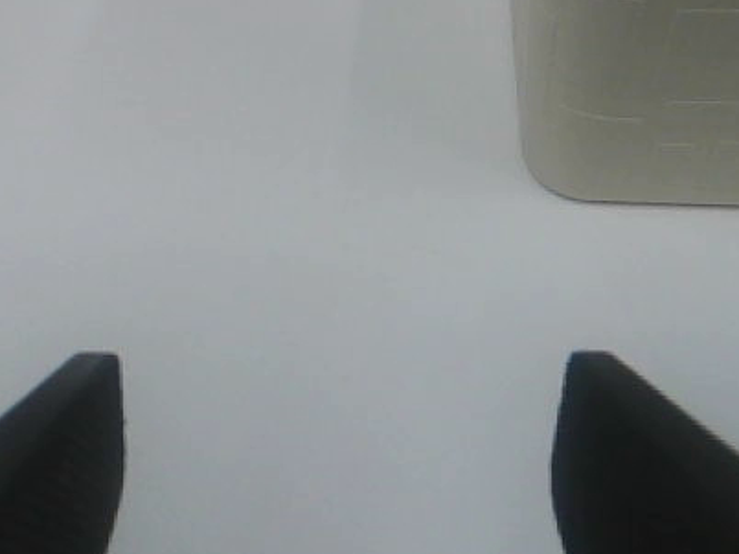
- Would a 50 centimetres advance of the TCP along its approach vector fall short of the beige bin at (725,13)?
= no
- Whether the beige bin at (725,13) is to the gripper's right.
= yes
